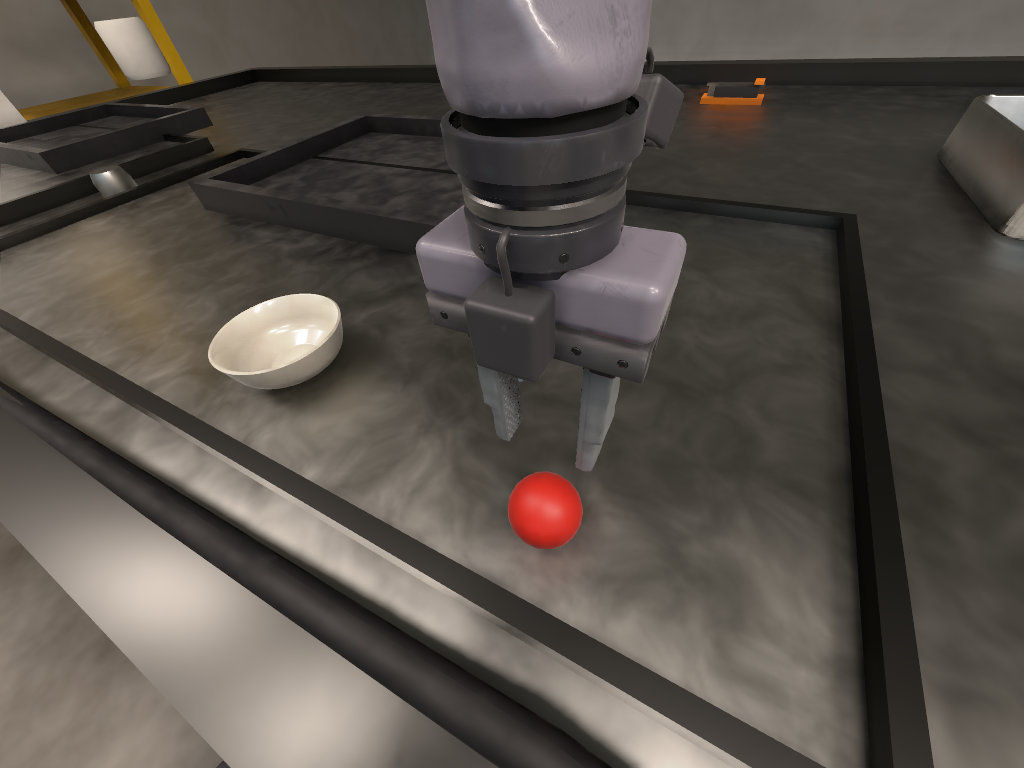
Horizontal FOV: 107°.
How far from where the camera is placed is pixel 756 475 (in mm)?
286

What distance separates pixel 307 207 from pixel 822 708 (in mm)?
765

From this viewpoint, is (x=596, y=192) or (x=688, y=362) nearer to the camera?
(x=596, y=192)

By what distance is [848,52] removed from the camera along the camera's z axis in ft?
15.26

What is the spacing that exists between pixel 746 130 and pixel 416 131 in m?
0.77

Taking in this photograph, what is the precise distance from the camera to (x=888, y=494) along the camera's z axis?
252mm

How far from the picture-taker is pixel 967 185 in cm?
58.5

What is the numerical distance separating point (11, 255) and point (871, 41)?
7.46 meters

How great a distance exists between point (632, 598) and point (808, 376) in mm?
263

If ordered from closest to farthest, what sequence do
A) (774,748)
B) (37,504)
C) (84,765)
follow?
(774,748) → (37,504) → (84,765)

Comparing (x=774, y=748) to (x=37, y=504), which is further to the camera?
(x=37, y=504)

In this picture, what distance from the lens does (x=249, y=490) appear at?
0.33 metres

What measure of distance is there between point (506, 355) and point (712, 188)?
0.71m

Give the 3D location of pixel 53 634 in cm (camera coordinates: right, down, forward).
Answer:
(-126.2, 68.9, 105.1)

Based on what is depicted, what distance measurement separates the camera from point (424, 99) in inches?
54.04

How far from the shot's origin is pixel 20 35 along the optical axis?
288.1 centimetres

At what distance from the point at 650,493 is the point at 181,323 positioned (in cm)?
58.1

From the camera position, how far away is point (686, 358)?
374mm

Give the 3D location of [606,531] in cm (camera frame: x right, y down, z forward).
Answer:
(6.6, 10.3, 26.7)

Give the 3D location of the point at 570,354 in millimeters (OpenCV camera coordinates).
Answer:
(26, -13, 172)

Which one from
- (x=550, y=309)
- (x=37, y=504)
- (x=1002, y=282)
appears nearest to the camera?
(x=550, y=309)

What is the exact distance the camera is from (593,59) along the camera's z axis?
99 millimetres

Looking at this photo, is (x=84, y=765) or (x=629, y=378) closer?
(x=629, y=378)
